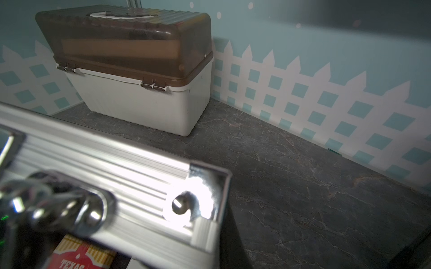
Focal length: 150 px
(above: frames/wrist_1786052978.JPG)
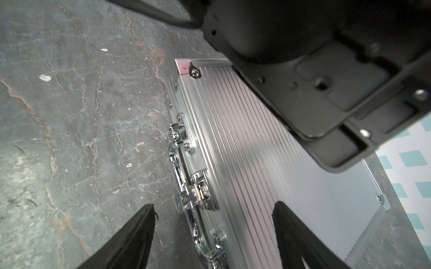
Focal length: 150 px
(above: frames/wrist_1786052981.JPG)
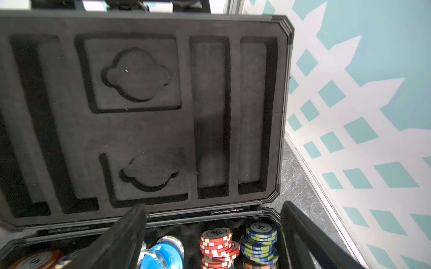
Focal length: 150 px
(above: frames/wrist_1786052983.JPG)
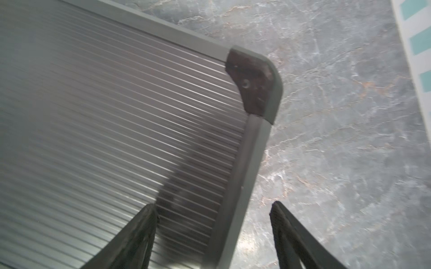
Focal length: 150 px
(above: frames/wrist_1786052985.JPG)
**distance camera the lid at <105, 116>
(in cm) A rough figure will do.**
11

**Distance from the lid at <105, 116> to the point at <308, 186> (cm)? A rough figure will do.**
24

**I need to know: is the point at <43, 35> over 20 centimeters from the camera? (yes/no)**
no

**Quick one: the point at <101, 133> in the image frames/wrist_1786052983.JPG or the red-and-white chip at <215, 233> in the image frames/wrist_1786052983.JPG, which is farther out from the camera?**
red-and-white chip at <215, 233> in the image frames/wrist_1786052983.JPG

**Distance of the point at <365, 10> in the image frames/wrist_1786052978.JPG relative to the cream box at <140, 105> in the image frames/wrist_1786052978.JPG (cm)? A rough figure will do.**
46

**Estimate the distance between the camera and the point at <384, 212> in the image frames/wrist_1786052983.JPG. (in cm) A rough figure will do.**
22

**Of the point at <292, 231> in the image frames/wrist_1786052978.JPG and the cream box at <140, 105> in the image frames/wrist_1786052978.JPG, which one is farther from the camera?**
cream box at <140, 105> in the image frames/wrist_1786052978.JPG

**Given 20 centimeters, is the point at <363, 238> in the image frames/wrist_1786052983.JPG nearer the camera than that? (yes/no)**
no

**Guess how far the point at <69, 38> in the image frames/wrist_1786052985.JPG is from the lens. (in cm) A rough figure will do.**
12

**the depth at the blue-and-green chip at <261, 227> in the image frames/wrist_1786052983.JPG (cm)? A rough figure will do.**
20

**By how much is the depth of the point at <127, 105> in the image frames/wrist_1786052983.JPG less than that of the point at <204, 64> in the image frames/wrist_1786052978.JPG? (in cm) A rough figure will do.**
18

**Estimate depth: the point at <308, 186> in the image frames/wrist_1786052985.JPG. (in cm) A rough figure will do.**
20

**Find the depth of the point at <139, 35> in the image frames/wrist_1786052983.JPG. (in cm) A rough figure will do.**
15

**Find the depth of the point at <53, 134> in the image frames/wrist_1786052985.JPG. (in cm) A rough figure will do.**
11

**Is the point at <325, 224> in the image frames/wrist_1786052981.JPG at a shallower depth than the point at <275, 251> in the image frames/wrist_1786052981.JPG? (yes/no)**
no

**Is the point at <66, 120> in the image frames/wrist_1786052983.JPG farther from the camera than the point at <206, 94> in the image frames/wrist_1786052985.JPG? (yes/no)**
yes

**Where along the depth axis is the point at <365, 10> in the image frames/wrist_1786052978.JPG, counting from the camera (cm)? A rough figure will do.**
26

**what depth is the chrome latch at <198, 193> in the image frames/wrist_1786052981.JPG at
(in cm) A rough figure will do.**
12

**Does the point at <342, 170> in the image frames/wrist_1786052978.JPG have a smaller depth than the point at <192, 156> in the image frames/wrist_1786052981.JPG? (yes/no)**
no

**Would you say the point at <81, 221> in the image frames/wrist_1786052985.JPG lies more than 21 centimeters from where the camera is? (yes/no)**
no

